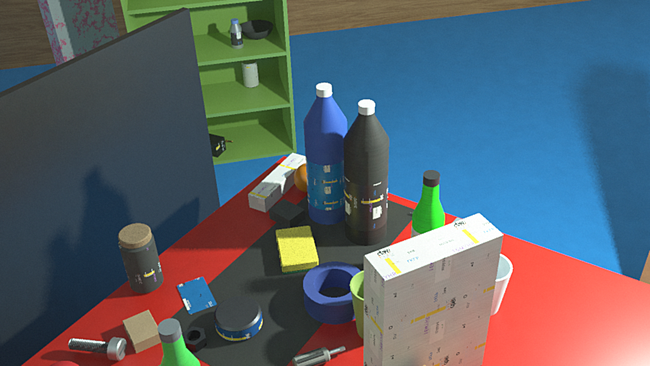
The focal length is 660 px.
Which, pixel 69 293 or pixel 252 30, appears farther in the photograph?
pixel 252 30

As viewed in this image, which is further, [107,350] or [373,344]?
[107,350]

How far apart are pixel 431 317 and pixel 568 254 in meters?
1.583

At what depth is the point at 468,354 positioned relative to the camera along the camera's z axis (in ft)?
3.536

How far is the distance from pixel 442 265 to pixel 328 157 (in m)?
0.469

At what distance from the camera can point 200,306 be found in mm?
1246

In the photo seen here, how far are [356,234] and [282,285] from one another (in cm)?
18.9

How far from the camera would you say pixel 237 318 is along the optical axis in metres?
1.172

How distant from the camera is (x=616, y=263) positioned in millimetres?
2337

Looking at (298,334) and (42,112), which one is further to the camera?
(42,112)

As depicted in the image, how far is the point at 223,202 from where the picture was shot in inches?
106.37

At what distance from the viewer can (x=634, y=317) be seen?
1.191 m

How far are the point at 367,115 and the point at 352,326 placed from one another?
38.7 cm

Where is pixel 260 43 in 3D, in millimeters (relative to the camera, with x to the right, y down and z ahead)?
(-273, -586, 2770)

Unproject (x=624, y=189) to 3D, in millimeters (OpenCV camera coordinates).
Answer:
(1221, 25, 2687)

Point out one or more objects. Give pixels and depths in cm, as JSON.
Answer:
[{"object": "bottle", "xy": [325, 157], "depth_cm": 133.0}, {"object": "can", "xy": [238, 318], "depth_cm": 117.2}, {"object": "nut", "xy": [192, 335], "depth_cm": 117.8}, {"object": "bolt", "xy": [96, 346], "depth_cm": 114.3}]

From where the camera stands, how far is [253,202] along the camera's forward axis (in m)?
1.476

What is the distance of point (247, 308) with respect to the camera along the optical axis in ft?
3.903
